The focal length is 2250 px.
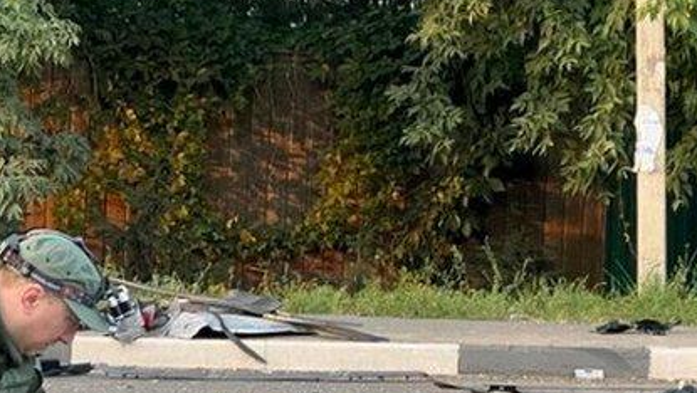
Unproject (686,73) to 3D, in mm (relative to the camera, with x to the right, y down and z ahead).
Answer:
(2500, -915, 16631)

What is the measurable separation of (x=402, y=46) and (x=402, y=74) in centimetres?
26

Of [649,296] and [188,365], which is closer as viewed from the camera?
[188,365]

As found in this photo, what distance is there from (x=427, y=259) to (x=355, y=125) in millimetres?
1363

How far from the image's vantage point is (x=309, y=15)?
2093 cm

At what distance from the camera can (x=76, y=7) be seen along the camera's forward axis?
65.6 feet

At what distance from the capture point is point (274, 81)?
20505 millimetres

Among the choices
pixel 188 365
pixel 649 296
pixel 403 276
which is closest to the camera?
pixel 188 365

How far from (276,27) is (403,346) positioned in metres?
8.34

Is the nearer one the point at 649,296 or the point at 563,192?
the point at 649,296

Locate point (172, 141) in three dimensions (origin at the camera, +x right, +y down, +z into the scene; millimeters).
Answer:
(-1573, -486, 20230)

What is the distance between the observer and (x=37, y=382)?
18.5ft

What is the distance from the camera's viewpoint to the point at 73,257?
528cm

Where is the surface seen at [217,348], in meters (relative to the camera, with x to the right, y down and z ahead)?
(-0.74, 0.86, 12.80)

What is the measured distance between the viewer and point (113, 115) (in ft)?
66.5

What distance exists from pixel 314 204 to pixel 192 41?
6.02ft

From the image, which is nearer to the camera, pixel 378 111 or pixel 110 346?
pixel 110 346

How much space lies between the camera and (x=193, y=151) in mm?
20250

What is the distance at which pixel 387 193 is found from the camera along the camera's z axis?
20231 millimetres

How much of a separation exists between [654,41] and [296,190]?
18.4 ft

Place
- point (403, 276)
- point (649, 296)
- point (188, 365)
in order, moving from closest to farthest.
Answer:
point (188, 365) < point (649, 296) < point (403, 276)

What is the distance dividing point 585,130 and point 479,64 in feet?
5.64

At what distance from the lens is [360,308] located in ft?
49.2
